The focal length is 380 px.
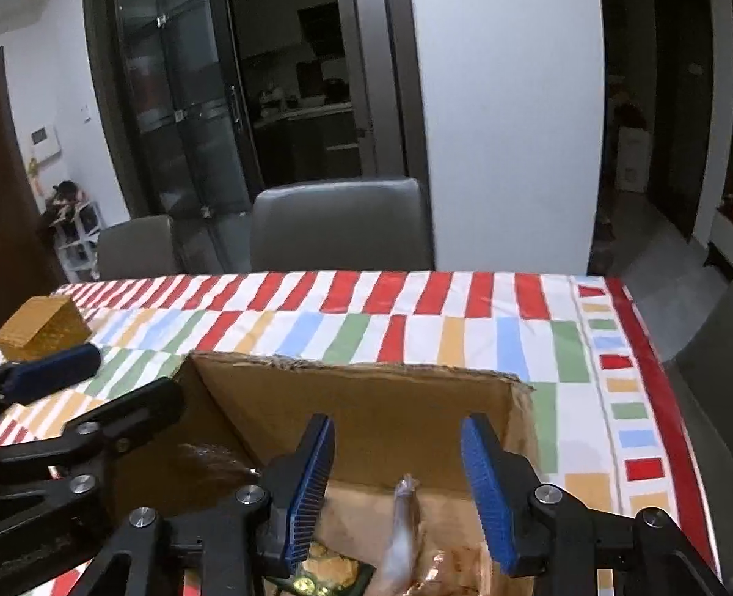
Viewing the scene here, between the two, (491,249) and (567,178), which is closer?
(567,178)

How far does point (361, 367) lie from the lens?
220mm

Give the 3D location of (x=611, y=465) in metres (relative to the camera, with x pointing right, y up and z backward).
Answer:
(0.221, -0.151, -0.264)

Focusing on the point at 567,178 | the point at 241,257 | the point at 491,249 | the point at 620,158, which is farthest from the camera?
the point at 620,158

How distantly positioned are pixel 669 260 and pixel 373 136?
6.261ft

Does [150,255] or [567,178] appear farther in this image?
[567,178]

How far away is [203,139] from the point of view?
1.517m

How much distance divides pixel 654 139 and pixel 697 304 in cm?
186.4

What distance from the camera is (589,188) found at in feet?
3.599

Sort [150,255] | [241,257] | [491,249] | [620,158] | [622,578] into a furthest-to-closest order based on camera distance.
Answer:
[620,158], [241,257], [491,249], [150,255], [622,578]

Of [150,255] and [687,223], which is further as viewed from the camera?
[687,223]

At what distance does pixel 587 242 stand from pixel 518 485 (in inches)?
54.90

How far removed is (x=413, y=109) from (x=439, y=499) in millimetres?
1166

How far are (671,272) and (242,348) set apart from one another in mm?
2289

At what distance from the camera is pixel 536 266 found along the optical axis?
4.369 feet

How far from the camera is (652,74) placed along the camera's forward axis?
6.771ft

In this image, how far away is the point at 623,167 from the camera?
2602 millimetres

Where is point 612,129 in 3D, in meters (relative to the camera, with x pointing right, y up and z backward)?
(2.118, 1.543, -2.565)

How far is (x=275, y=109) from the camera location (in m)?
3.357

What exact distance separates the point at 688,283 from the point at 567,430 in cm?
204.9

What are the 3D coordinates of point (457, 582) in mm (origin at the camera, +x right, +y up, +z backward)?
(56, -187, -191)

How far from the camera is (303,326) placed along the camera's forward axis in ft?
1.694

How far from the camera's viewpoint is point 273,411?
10.33 inches
